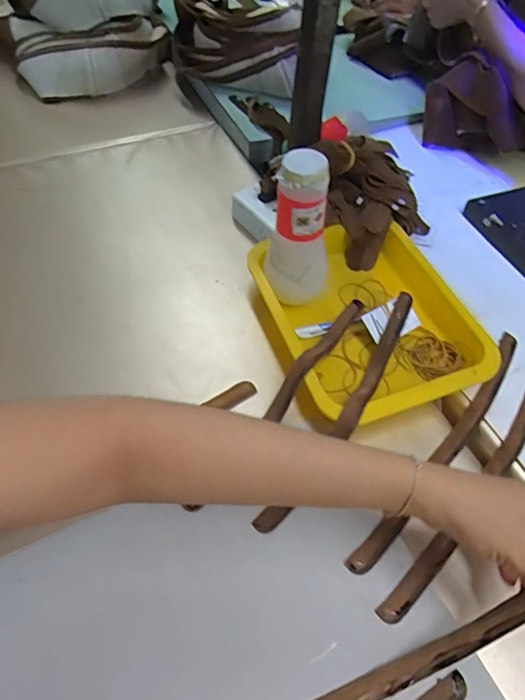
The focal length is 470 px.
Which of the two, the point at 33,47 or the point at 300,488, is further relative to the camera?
the point at 33,47

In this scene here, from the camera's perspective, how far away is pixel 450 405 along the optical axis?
48.8 centimetres

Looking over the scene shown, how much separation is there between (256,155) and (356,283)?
279 millimetres

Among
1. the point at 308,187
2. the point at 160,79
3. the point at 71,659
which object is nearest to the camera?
the point at 71,659

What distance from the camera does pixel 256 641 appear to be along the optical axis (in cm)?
35.8

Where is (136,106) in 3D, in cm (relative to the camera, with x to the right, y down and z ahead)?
(-21.6, -41.9, 81.1)

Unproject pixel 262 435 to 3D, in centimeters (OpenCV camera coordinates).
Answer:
(0.0, 5.6, 30.9)

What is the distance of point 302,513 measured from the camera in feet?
1.349

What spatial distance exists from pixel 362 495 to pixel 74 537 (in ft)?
0.776

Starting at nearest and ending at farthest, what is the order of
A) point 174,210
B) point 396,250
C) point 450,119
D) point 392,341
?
point 392,341
point 396,250
point 174,210
point 450,119

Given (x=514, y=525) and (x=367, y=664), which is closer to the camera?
(x=514, y=525)

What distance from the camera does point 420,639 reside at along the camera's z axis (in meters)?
0.361

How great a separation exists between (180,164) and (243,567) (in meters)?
0.577

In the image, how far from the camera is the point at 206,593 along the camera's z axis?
1.228 ft

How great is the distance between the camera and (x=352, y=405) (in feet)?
1.432

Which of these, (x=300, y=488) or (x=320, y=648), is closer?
(x=300, y=488)

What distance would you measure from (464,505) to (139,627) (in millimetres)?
256

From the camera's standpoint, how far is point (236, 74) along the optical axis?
2.484 feet

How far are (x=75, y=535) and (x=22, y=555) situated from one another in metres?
0.041

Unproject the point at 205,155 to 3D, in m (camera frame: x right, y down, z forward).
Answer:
(-0.088, -0.301, 0.727)

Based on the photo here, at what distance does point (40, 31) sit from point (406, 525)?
0.930 metres

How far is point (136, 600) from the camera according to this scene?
0.367 meters

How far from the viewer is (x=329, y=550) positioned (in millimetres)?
397
